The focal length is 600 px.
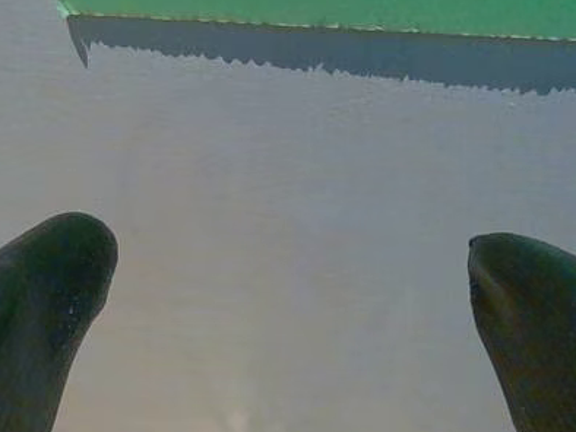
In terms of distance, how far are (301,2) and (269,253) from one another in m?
0.151

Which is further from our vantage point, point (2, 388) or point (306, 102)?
point (306, 102)

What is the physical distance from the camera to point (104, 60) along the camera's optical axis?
0.217 m

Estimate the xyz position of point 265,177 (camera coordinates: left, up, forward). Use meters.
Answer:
(0.011, 0.017, 0.268)

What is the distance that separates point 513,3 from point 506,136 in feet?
0.210

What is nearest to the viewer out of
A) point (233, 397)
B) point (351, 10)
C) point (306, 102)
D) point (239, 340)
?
point (351, 10)

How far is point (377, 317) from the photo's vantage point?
36.0 cm

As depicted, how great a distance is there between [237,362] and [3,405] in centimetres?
36.5

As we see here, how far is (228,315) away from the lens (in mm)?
366

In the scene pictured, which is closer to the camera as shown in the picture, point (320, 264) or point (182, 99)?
point (182, 99)

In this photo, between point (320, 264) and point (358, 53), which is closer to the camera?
point (358, 53)

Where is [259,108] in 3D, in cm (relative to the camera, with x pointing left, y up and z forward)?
(1.2, 4.3, 23.6)

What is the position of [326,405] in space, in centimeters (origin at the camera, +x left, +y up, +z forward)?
(-2.9, -15.0, 48.1)

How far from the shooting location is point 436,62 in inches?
8.44

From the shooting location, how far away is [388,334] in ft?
1.236

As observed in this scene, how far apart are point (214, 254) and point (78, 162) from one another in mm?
89

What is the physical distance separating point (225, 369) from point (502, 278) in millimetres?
359

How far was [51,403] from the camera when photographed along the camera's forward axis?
7.7 cm

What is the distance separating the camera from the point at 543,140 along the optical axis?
24.4cm

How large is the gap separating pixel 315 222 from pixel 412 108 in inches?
3.23

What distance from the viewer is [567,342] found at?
7.9cm

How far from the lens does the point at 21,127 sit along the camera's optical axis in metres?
0.246

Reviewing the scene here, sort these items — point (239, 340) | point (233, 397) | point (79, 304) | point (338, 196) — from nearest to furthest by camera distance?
point (79, 304)
point (338, 196)
point (239, 340)
point (233, 397)
